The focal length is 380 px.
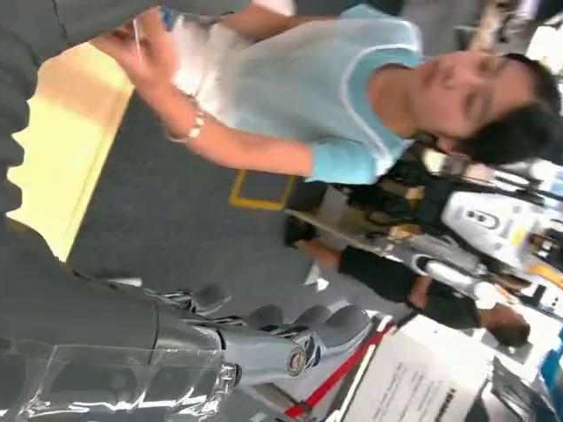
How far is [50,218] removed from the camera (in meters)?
0.518

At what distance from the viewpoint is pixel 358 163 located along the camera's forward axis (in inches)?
31.70

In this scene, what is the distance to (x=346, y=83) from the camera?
76.0cm

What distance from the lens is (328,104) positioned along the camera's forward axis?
0.787 m

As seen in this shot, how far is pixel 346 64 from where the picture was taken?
75.7 cm

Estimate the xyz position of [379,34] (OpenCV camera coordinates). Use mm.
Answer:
(194, -350, 755)

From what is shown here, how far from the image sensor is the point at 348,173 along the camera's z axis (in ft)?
2.674

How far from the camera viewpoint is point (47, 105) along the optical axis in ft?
1.476

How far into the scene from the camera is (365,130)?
2.553 feet

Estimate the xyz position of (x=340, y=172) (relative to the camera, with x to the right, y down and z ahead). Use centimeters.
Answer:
(12.6, -8.1, 81.2)

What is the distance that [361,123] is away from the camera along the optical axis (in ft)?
2.535
